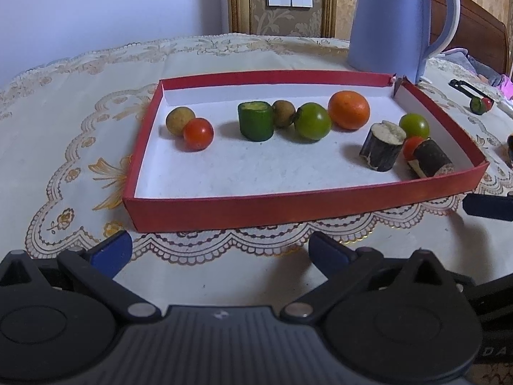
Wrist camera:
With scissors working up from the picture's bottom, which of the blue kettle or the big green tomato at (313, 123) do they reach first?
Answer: the big green tomato
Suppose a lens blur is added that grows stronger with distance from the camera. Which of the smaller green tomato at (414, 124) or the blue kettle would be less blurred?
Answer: the smaller green tomato
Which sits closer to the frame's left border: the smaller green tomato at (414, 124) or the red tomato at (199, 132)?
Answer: the red tomato
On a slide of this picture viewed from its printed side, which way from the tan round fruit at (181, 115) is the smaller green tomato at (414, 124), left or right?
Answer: right
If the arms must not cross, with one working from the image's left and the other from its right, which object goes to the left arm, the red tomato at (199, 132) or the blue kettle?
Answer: the red tomato
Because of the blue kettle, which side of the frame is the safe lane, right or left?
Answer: left
